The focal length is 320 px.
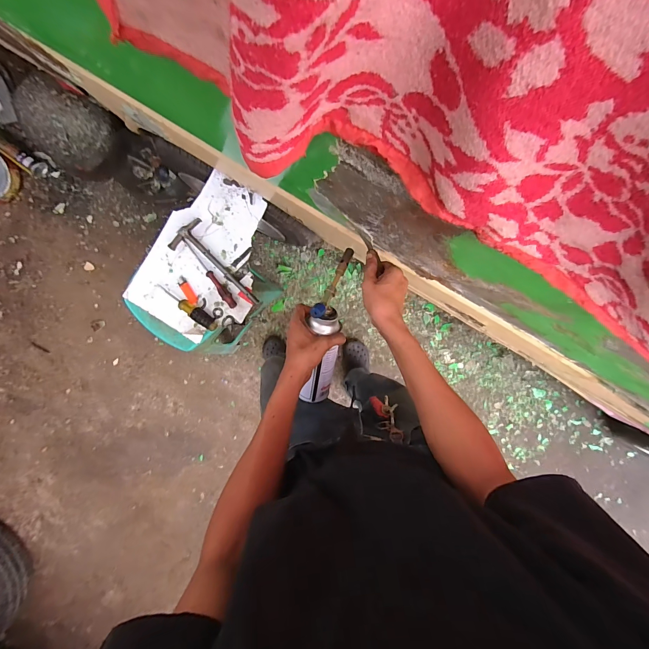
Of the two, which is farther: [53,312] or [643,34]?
[53,312]

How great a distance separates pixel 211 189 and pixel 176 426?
97.7 cm

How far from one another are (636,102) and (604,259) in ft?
0.56

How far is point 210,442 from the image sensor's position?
1358 millimetres

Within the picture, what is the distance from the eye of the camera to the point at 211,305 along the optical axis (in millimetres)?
837

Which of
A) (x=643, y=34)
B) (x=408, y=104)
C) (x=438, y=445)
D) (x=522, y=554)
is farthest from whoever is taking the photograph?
(x=438, y=445)

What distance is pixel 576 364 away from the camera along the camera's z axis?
70.5 centimetres

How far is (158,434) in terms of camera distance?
1.34 meters

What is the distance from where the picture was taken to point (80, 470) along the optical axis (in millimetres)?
1341

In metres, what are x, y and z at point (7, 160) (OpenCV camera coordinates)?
(-1.110, -0.571, 1.155)

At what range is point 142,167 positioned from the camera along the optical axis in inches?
47.75

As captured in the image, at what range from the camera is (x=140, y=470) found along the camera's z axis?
134.6 centimetres

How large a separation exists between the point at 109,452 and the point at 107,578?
22.46 inches

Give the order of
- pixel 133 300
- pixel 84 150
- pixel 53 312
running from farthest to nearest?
pixel 53 312 > pixel 84 150 > pixel 133 300

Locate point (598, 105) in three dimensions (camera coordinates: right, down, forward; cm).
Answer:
(16.6, -13.2, 19.6)

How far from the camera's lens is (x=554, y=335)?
0.59 metres

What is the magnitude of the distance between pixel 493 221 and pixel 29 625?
227.5cm

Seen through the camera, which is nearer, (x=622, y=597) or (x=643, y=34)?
(x=643, y=34)

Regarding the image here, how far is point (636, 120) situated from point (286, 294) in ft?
3.78

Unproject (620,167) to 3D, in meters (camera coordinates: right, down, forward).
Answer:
(0.207, -0.110, 0.226)

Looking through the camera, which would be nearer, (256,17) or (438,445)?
(256,17)

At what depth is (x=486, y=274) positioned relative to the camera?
1.610 feet

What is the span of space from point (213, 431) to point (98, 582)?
0.86 metres
